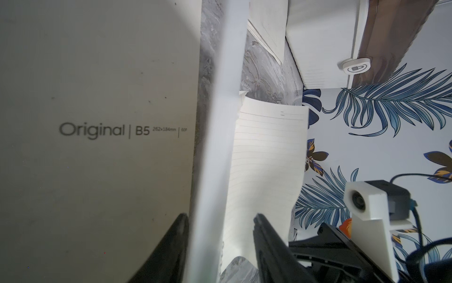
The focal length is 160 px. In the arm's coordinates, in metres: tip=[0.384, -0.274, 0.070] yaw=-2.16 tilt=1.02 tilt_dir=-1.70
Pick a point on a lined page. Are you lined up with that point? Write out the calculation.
Lined page: pixel (267, 117)
Where the gripper would land if lowered straight down: (169, 199)
Gap right in the picture ~ 0.140 m
Gap up in the picture ~ 0.061 m
Picture right, in the arm's axes = (cos(yaw), sin(yaw)) = (cos(-2.16), sin(-2.16)) = (-0.556, -0.831)
Picture up, in the arm's axes = (-sin(yaw), cos(yaw)) = (0.831, -0.556)
Move = gap right * picture right + gap up * picture up = 0.140 * (-0.556, -0.831) + 0.061 * (0.831, -0.556) = (-0.027, -0.150) m
Target = tip + move = (0.384, -0.274) + (-0.027, -0.150) = (0.357, -0.424) m
Length of the move = sqrt((-0.027)**2 + (-0.150)**2) = 0.152 m
Lined up (within 0.02 m)? 0.152 >= 0.02, so no
